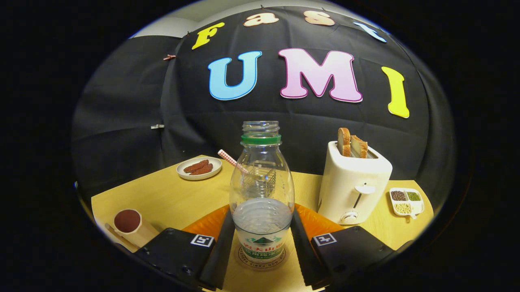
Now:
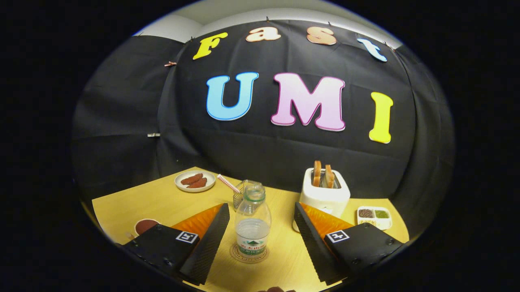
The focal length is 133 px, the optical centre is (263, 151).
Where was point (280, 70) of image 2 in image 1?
[284, 47]
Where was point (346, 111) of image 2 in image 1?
[361, 82]
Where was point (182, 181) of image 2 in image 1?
[185, 169]
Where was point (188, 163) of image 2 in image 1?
[195, 153]
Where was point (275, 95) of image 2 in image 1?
[282, 69]
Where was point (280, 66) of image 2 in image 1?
[283, 43]
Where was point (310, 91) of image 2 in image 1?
[319, 64]
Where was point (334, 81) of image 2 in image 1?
[342, 55]
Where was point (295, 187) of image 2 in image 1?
[314, 169]
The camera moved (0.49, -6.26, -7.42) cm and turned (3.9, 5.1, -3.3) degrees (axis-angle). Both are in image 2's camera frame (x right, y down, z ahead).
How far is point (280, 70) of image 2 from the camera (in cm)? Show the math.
In image 1: (284, 47)
Lens distortion: too large to triangulate
Depth by eye ≈ 51.9 cm
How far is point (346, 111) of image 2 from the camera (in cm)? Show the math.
In image 1: (361, 82)
Lens distortion: too large to triangulate
Depth by eye ≈ 47.1 cm
